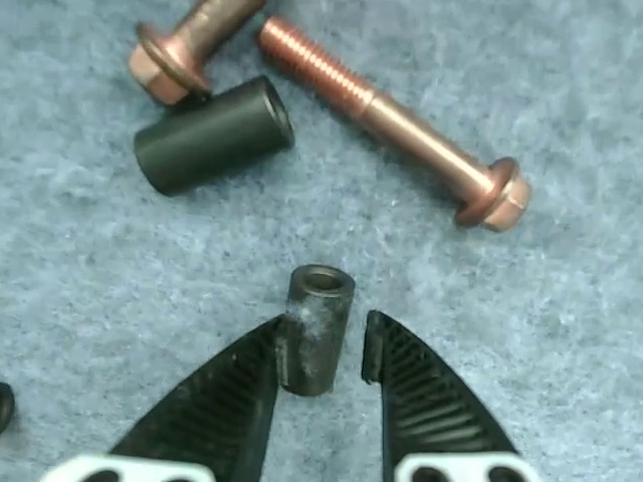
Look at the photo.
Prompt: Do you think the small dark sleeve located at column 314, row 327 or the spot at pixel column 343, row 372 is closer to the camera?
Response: The small dark sleeve located at column 314, row 327.

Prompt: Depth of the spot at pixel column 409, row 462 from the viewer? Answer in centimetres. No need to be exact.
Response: 8 centimetres.

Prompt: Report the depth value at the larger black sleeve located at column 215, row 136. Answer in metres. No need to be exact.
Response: 0.10 metres.

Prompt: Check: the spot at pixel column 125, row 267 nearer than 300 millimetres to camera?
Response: Yes.

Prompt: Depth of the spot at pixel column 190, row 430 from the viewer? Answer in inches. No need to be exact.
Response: 3 inches.

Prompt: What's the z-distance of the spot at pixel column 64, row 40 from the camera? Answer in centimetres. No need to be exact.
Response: 11 centimetres.

